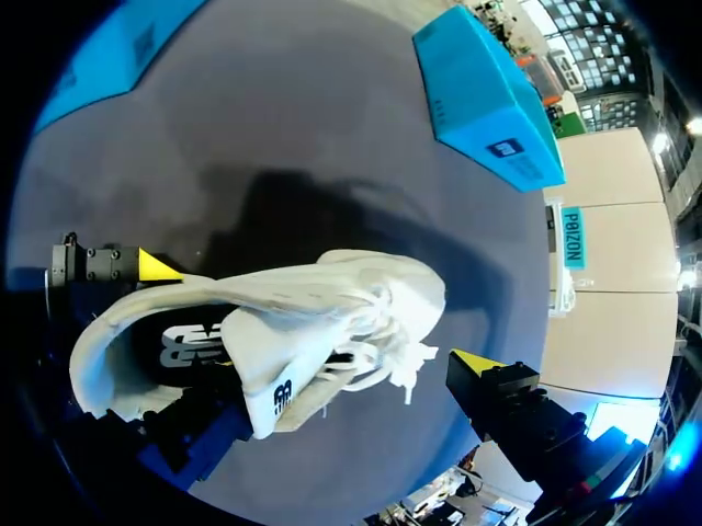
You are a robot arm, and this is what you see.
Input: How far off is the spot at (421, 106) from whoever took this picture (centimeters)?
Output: The depth of the spot at (421, 106) is 28.5 centimeters.
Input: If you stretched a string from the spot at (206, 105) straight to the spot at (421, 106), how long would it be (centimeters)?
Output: The segment joining the spot at (206, 105) and the spot at (421, 106) has a length of 29.5 centimeters.
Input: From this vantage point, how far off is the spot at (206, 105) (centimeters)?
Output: The range from the camera to the spot at (206, 105) is 13.6 centimeters.
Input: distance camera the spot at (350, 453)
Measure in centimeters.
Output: The camera is separated from the spot at (350, 453) by 21.9 centimeters.
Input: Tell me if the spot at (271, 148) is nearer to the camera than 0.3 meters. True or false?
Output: true
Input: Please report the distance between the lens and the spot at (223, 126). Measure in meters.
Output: Relative to the camera, the spot at (223, 126) sits at a depth of 0.150 meters.
